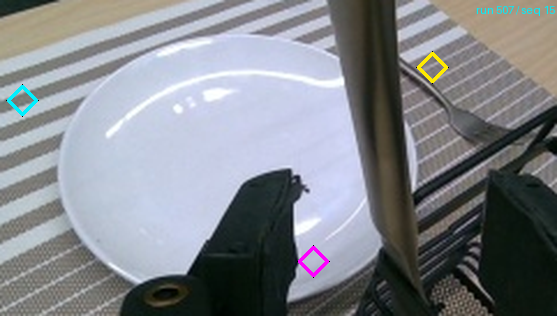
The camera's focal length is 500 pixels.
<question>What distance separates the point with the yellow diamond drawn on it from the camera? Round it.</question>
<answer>approximately 38 centimeters</answer>
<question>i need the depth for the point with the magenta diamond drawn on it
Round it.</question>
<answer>approximately 26 centimeters</answer>
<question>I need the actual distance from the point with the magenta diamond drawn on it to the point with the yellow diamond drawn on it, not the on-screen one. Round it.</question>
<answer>approximately 20 centimeters</answer>
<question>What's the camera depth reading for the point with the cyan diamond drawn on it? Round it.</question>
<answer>approximately 34 centimeters</answer>
